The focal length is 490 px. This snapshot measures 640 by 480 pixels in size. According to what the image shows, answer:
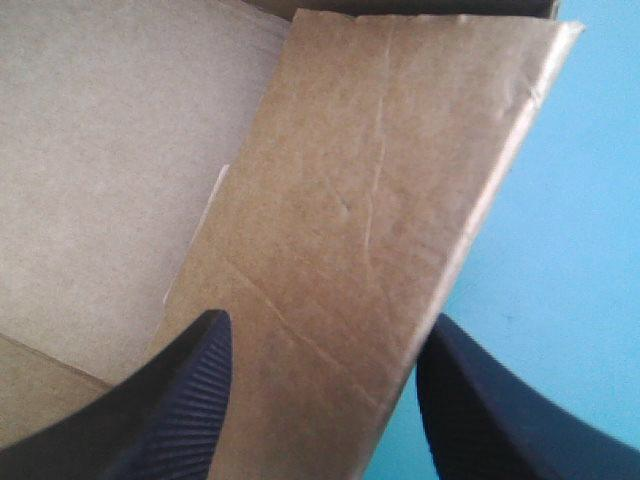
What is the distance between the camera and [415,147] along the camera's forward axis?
0.388 feet

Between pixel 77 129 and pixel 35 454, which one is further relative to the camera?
pixel 77 129

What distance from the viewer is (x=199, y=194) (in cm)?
21.2

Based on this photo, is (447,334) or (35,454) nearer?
(35,454)

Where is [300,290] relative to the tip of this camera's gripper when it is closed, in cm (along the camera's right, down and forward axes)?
(-0.6, -1.2, 1.2)

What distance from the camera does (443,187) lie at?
111mm

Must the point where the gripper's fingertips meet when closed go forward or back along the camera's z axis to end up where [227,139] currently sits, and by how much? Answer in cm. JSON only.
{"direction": "forward", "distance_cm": 8.7}

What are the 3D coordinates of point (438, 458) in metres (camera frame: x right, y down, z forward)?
(0.025, 0.051, 0.105)

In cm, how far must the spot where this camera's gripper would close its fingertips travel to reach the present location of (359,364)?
1.1

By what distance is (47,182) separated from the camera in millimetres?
219

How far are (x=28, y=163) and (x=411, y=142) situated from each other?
0.180m

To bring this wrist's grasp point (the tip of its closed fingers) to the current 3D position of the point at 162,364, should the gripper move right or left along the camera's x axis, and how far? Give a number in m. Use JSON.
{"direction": "left", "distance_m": 0.030}

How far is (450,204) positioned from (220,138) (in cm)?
12.8

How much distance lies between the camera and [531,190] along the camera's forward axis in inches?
8.07

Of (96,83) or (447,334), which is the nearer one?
(447,334)

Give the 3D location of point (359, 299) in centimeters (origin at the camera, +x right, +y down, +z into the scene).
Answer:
(1.0, 2.0, 12.0)

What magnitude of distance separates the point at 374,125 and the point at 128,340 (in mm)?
155

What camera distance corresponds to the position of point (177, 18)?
21.1cm

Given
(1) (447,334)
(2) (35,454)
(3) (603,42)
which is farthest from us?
(3) (603,42)

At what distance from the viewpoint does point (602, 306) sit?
0.205 m

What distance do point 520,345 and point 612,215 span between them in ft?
0.213

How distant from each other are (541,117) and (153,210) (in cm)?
16.7

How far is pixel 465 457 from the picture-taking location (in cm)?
8.9

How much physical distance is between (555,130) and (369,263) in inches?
4.99

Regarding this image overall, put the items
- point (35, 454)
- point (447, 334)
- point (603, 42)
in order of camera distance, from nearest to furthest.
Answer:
point (35, 454) < point (447, 334) < point (603, 42)

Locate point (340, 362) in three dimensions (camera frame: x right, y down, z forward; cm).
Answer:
(0.5, 3.5, 12.0)

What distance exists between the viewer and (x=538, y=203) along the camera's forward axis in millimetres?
205
